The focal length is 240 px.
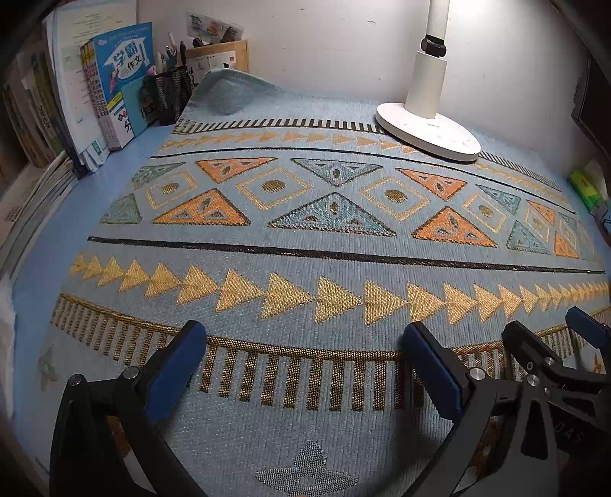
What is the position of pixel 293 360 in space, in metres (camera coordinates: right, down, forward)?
(-0.004, 0.050, 0.104)

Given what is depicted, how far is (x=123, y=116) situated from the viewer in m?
0.24

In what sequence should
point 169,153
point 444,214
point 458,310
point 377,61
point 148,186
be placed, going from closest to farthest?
1. point 458,310
2. point 444,214
3. point 148,186
4. point 169,153
5. point 377,61

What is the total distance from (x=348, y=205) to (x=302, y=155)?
0.08m

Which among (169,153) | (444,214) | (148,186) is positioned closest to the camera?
(444,214)

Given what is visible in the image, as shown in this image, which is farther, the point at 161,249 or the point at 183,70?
the point at 183,70

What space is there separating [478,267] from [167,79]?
1.462ft

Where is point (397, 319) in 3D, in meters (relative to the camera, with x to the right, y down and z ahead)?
(0.051, 0.034, 0.116)

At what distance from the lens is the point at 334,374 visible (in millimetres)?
100

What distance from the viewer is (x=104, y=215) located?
0.17 meters

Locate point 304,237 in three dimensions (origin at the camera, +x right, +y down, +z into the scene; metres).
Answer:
(0.001, -0.011, 0.150)

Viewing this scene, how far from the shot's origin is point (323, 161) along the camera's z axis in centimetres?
20.3

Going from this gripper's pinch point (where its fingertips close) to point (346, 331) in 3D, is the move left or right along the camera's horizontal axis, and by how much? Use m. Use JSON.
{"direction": "right", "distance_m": 0.022}

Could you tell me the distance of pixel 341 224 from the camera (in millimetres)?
156

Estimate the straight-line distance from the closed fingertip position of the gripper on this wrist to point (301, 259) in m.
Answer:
0.03

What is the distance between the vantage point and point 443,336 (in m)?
0.11

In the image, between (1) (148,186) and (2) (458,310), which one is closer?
(2) (458,310)

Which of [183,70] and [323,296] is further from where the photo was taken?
[183,70]

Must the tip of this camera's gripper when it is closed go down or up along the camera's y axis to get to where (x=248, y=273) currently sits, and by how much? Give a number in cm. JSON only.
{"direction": "up", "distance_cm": 2.4}

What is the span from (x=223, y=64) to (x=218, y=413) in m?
0.36

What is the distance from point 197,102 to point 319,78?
0.629ft

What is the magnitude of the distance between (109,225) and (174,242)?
91 mm

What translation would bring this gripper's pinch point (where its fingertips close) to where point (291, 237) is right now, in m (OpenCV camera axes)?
(-0.007, -0.046, 0.019)

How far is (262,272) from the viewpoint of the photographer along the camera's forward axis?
13.4 cm

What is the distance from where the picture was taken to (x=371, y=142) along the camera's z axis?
23.0cm

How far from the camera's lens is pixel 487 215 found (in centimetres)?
16.7

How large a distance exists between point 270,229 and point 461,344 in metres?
0.14
